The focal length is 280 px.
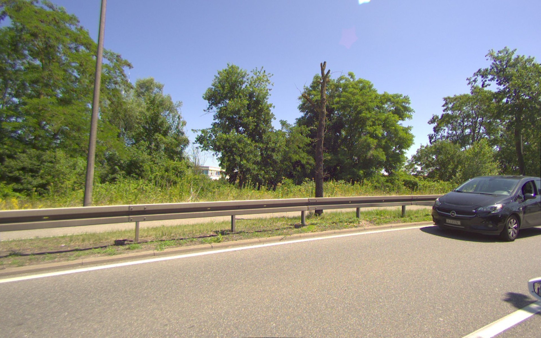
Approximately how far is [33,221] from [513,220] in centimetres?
978

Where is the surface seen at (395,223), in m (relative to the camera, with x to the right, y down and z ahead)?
(3.41, 1.40, 7.72)

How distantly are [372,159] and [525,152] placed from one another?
11913 mm

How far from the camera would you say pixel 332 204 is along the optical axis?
7.35 metres

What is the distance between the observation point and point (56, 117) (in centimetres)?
1431

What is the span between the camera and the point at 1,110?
14095 mm

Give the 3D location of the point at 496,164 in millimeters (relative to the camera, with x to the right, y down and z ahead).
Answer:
(18524, -564, 23006)

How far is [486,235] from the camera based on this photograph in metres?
6.67

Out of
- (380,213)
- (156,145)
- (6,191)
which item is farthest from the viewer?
(156,145)

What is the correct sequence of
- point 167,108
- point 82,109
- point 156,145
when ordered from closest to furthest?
point 82,109, point 156,145, point 167,108

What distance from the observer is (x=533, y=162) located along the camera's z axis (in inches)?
939

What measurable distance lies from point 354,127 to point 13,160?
77.3 ft

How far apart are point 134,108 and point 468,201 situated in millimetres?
24139

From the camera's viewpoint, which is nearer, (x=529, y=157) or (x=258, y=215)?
(x=258, y=215)

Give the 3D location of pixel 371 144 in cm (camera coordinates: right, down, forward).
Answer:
(860, -219, 2416)

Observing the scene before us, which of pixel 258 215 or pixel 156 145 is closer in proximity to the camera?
pixel 258 215

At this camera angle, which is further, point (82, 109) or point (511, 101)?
point (82, 109)

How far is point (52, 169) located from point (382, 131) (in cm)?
2385

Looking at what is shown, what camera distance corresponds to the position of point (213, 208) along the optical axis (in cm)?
578

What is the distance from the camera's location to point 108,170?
20.3 meters

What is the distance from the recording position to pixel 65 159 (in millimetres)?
15046

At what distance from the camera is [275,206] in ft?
21.3

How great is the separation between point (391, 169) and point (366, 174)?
2106 mm
